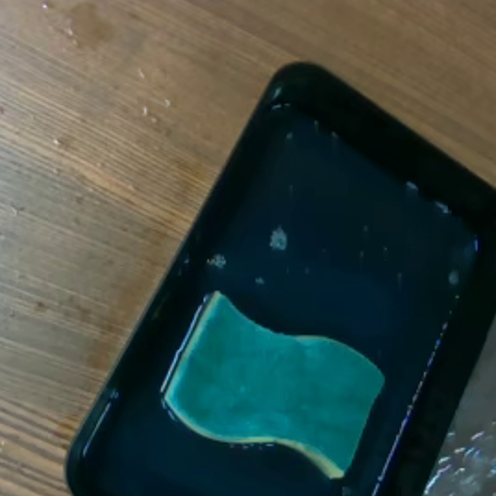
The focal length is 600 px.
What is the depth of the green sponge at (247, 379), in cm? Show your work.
Physical size ≈ 11.1 cm
Opposite edges: (181, 352), (363, 426)
Size in the image = sqrt((363 - 181)^2 + (426 - 352)^2) = 196 px
Depth = focal length * physical size / size in the image = 600 * 11.1 / 196 = 34.0 cm
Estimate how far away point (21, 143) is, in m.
0.325
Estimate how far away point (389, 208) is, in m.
0.389
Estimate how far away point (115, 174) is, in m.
0.340
